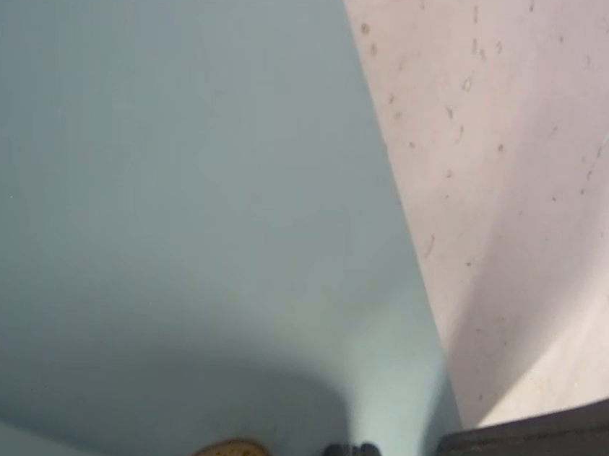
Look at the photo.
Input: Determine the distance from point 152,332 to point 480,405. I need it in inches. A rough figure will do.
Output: Around 4 in, point to point.
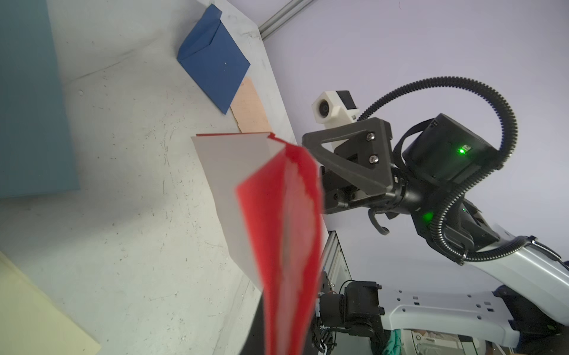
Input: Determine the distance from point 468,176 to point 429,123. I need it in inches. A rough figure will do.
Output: Around 3 in, point to point.
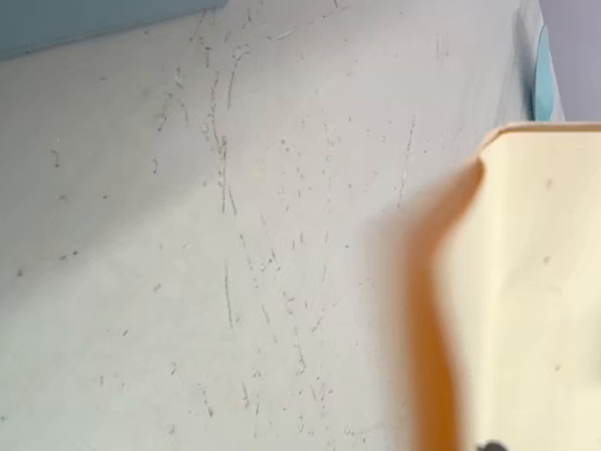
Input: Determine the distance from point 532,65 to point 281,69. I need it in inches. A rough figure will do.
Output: Around 14 in, point to point.
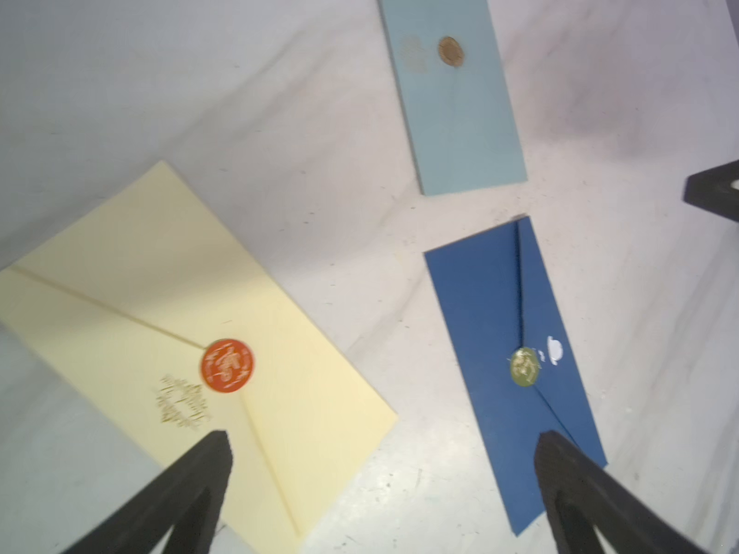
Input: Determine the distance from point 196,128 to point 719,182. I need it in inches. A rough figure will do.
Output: Around 12 in, point to point.
